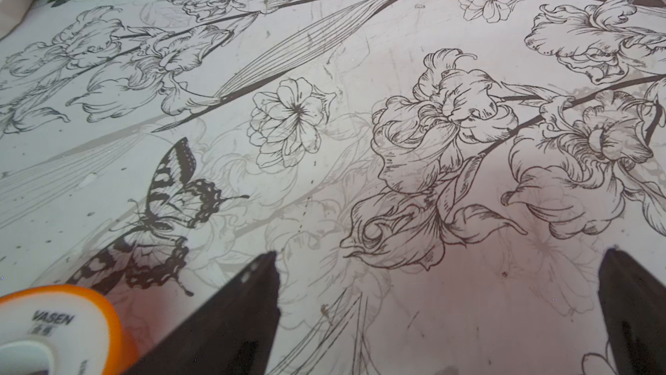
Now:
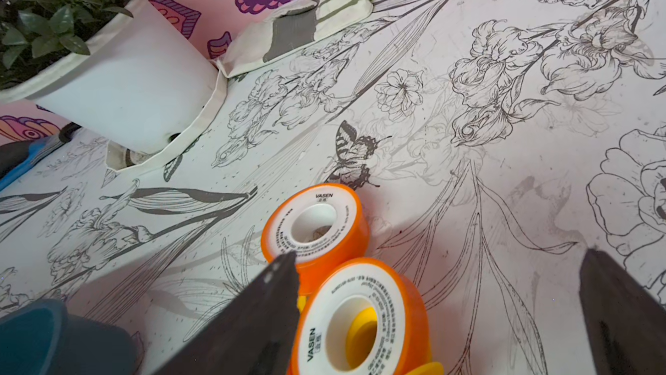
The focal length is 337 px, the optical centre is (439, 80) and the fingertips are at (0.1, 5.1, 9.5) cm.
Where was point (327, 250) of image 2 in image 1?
out of view
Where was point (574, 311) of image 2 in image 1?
out of view
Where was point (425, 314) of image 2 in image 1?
out of view
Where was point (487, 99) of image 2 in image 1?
[418, 183]
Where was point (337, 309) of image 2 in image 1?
out of view
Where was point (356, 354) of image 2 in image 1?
out of view
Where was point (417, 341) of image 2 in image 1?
out of view
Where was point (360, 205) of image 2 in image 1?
[123, 349]
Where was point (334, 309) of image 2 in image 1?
out of view
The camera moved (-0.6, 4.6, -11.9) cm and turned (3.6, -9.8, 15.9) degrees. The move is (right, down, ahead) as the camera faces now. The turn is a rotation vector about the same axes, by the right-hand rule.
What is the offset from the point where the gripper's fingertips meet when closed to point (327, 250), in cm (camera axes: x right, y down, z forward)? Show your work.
Same point in image 1: out of view, so can't triangulate
Estimated depth ≈ 22.5 cm
Right of the camera ≈ -7.5 cm
Down from the camera ≈ 10.5 cm
Offset = (right, down, depth) - fingertips = (-7.5, 10.5, 22.5) - (0.1, 5.1, 9.5) = (-7.6, 5.4, 13.0) cm
Between the fingers? no
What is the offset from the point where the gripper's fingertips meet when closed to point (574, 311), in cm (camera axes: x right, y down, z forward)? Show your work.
Same point in image 1: out of view, so can't triangulate
Estimated depth ≈ 19.2 cm
Right of the camera ≈ 7.7 cm
Down from the camera ≈ 12.2 cm
Offset = (right, down, depth) - fingertips = (7.7, 12.2, 19.2) - (0.1, 5.1, 9.5) = (7.6, 7.1, 9.7) cm
Between the fingers? no
